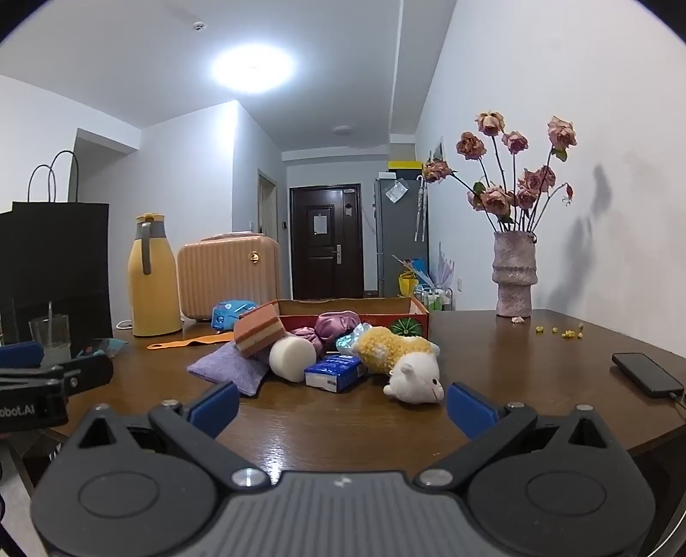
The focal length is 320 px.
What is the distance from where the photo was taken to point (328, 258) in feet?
16.864

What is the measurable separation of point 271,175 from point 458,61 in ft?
10.656

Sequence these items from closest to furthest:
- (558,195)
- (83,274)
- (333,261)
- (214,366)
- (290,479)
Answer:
1. (290,479)
2. (214,366)
3. (83,274)
4. (558,195)
5. (333,261)

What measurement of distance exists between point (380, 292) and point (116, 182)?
3533 millimetres

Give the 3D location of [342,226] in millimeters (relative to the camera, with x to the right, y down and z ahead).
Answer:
(-25, -1343, 5058)

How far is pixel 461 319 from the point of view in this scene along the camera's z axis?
2.587 feet

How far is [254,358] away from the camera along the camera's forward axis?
0.441 meters

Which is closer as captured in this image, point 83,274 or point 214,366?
point 214,366

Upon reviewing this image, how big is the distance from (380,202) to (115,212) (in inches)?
124.82

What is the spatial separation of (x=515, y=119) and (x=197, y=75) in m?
2.753

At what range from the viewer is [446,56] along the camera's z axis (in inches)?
66.44

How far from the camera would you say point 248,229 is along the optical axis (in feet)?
11.246

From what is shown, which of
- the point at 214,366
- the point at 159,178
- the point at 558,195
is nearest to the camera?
the point at 214,366

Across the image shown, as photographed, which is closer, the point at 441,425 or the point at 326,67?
the point at 441,425

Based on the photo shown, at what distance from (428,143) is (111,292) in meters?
3.987

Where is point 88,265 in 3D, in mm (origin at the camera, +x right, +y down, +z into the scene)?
(-533, -91, 503)

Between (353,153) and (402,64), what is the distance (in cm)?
264.2

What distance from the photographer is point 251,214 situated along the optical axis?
3.472 metres

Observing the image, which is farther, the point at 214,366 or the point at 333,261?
the point at 333,261

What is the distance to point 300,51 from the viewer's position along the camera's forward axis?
2046 mm

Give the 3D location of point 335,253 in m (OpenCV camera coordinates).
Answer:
(-0.150, -0.905, 5.123)

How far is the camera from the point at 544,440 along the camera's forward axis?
7.4cm

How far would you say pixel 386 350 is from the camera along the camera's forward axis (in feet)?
1.275
